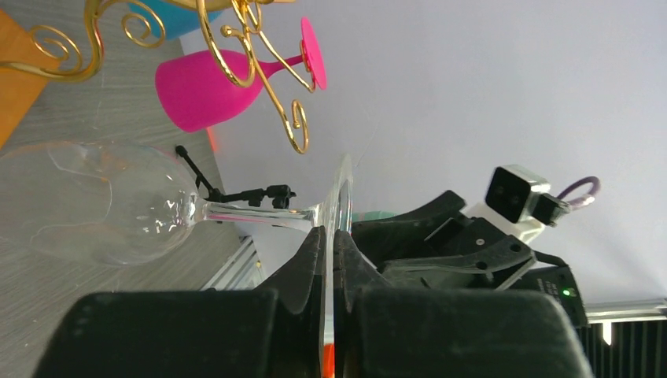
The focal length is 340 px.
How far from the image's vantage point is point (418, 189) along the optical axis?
0.751m

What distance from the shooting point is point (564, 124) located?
0.659m

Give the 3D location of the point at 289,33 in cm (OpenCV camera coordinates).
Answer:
(-9.1, -32.5, 70.4)

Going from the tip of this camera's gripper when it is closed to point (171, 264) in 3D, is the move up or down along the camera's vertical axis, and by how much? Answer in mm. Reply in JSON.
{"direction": "down", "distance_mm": 109}

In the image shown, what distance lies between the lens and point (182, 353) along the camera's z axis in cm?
3.0

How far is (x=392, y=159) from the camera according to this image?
74.2cm

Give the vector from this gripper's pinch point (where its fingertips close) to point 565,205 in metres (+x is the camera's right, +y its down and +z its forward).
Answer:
(0.203, -0.005, 0.140)

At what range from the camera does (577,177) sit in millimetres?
681

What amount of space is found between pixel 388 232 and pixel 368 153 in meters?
0.478

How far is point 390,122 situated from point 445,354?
2.354 ft

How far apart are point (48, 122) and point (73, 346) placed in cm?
51.5

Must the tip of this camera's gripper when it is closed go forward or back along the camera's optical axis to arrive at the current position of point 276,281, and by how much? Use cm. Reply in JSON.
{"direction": "back", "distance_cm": 6.5}

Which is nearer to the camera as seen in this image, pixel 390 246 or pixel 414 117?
pixel 390 246

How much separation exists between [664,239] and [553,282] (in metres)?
0.599

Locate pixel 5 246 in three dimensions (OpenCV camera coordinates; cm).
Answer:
(-34.3, 5.9, 35.2)

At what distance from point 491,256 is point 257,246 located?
706 millimetres

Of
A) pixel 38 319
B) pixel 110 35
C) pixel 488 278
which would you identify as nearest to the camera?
pixel 488 278

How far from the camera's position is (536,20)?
0.618 m

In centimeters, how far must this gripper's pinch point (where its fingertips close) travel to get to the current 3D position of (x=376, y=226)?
13.5

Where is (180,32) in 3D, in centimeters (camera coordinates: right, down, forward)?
(-16.6, -17.1, 36.6)

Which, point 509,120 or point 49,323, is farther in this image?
point 509,120

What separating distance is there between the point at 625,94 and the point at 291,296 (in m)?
0.805

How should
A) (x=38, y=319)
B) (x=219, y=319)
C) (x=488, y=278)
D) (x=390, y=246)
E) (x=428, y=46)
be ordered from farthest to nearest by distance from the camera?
1. (x=428, y=46)
2. (x=38, y=319)
3. (x=390, y=246)
4. (x=488, y=278)
5. (x=219, y=319)

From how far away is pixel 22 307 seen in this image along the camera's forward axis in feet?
1.173

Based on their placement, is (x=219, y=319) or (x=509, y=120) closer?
(x=219, y=319)

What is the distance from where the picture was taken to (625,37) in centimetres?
59.9

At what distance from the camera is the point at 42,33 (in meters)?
0.420
